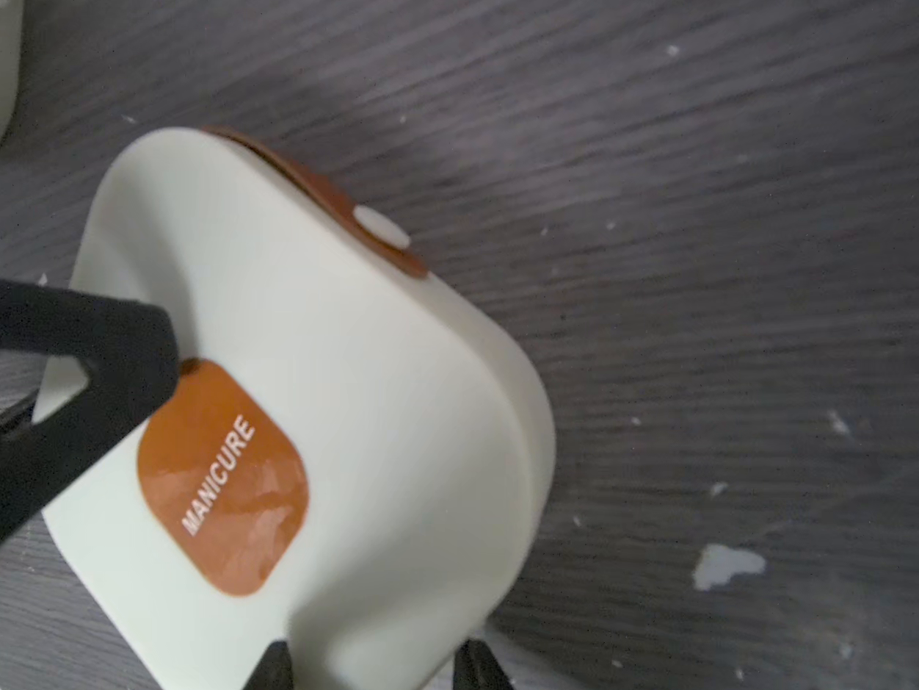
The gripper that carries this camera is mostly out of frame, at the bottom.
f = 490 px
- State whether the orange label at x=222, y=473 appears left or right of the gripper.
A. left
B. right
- A. left
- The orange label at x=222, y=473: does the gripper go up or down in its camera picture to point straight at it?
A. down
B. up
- B. up
